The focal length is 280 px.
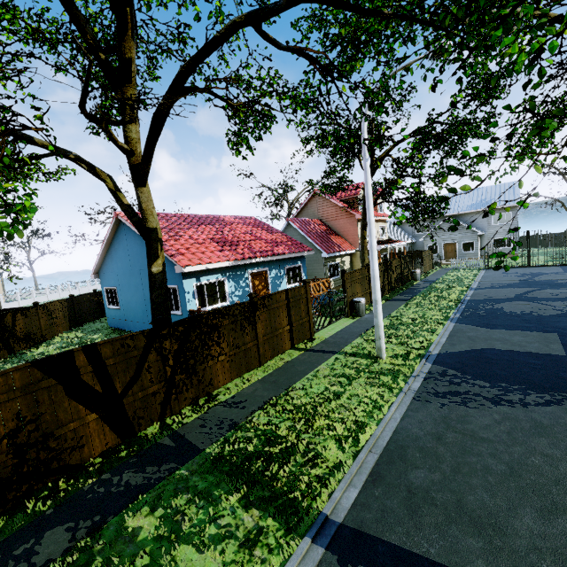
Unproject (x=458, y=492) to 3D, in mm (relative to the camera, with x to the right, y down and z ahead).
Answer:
(2799, 3338, 4535)

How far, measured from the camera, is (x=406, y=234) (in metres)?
41.3

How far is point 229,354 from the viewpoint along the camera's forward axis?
29.5 feet

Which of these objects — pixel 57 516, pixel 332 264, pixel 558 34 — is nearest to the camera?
pixel 558 34

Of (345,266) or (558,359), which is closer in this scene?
(558,359)

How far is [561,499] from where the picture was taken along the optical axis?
4227 millimetres

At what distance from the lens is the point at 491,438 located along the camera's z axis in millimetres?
5598

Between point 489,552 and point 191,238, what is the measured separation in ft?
49.3

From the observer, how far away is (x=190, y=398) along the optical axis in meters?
7.91

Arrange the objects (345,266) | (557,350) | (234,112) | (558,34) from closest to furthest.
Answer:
(558,34), (234,112), (557,350), (345,266)

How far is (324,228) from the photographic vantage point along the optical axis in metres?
26.7

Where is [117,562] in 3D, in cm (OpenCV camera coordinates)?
(-233, 390, 397)

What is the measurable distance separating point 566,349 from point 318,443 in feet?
29.5

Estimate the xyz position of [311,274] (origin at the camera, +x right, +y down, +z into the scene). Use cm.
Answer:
(237, -79, 2403)

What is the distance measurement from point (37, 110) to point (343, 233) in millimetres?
24188

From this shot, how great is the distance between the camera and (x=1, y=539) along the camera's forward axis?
4.54 metres

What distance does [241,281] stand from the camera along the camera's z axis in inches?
619

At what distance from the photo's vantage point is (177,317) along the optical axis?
13711mm

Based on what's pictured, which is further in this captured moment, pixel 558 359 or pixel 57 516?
pixel 558 359

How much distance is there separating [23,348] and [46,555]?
15710 millimetres

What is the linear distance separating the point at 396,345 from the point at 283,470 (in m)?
7.13

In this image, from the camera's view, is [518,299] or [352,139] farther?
[518,299]

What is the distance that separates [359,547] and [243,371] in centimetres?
610
